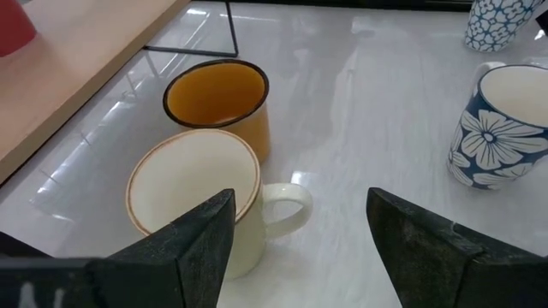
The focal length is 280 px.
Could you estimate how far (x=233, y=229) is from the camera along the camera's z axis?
0.103 metres

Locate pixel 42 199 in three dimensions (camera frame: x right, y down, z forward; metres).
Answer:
(-0.293, 0.054, 0.343)

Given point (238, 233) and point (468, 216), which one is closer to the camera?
point (238, 233)

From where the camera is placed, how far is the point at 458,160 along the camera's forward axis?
29.8 cm

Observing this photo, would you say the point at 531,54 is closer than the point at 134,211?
No

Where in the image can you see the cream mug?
(193, 201)

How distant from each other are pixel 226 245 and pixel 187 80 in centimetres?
26.8

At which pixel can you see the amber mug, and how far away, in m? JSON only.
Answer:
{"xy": [217, 97], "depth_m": 0.350}

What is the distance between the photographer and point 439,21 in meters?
0.547

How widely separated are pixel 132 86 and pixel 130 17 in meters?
0.205

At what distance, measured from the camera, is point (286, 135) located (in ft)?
1.254

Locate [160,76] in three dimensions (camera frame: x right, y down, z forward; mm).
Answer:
(-207, -144, 494)

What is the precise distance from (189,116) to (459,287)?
0.312 metres

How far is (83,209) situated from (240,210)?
0.258 m

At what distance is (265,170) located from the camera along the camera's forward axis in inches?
13.65

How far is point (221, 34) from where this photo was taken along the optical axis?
57.3cm

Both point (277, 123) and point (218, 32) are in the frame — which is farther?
point (218, 32)

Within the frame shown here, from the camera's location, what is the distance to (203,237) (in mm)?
73

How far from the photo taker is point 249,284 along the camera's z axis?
0.868ft
